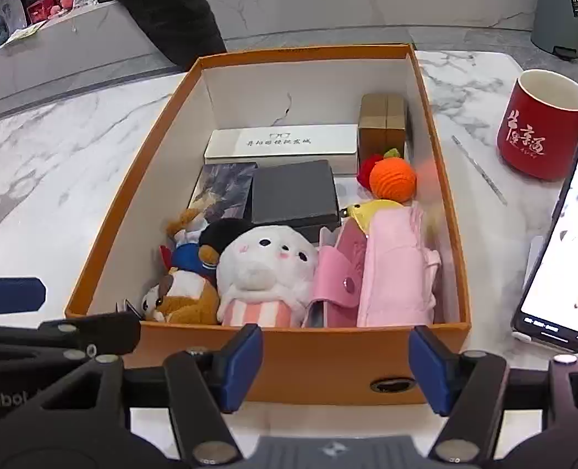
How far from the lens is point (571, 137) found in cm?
31.4

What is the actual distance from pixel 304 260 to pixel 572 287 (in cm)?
18.4

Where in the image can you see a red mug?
(543, 123)

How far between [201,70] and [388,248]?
0.291 m

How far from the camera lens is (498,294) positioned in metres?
0.289

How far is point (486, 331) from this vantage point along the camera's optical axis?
269 mm

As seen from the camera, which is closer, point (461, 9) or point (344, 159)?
point (344, 159)

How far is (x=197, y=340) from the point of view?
0.620ft

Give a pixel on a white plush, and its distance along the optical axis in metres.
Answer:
(265,266), 0.260 metres

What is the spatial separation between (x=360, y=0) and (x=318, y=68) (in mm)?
1372

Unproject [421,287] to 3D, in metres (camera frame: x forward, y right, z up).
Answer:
(0.213, 0.071, -0.029)

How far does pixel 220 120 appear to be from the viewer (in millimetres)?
451

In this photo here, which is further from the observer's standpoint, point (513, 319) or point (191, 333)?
point (513, 319)

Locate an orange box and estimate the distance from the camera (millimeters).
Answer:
(300, 360), 197 millimeters

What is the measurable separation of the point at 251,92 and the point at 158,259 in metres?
0.210

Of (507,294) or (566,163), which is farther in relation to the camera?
(566,163)

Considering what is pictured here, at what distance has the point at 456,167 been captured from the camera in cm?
39.3

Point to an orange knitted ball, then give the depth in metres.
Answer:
(392, 180), 0.352 metres

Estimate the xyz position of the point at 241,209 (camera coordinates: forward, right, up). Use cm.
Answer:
(36.0, -4.2, 2.2)

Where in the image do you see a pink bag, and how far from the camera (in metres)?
[397,272], 0.222 metres

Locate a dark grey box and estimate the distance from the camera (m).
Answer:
(292, 195), 0.351 m

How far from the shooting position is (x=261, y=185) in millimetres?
364

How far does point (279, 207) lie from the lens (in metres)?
0.343
